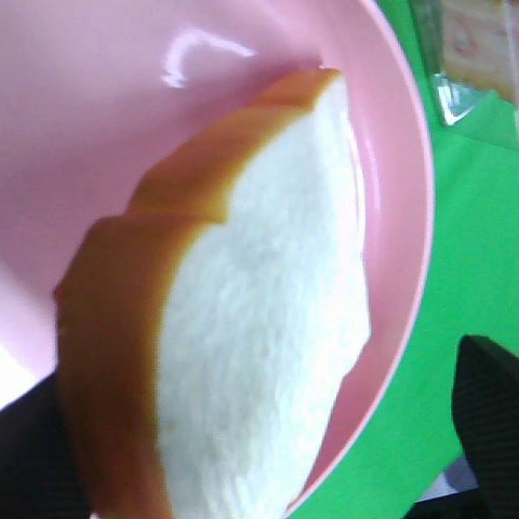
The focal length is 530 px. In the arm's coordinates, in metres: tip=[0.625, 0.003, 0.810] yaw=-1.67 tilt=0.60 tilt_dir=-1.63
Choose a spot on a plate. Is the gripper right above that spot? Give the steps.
Plate: at (69, 94)
Spot straight below the gripper: (164, 272)
Error right in the image: about -0.024 m
Error up in the image: about 0.057 m
Image right, in the arm's axes = (cos(yaw), sin(yaw)) = (cos(-1.67), sin(-1.67)) = (-0.099, -0.995)
Image up, in the arm's axes = (-sin(yaw), cos(yaw)) = (0.995, -0.099)
Move = error right * image right + error up * image up = -0.024 * (-0.099, -0.995) + 0.057 * (0.995, -0.099) = (0.059, 0.018) m
Target = tip + move = (0.625, 0.003) + (0.059, 0.018) = (0.684, 0.021) m
Length of the move = sqrt(0.059^2 + 0.018^2) = 0.062 m
Lined up (within 0.02 m)? 0.062 >= 0.02, so no
